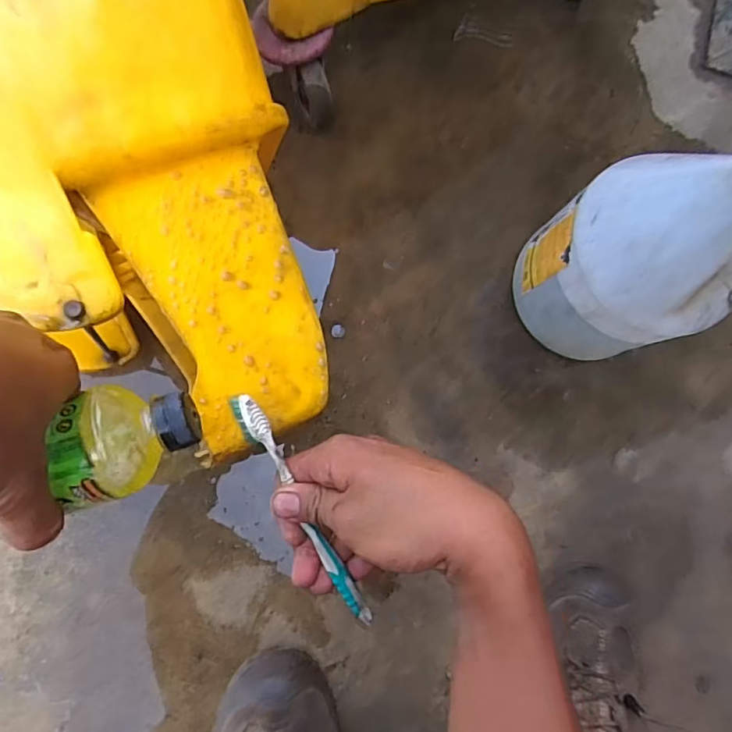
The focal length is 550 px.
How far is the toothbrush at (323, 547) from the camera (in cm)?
34.8
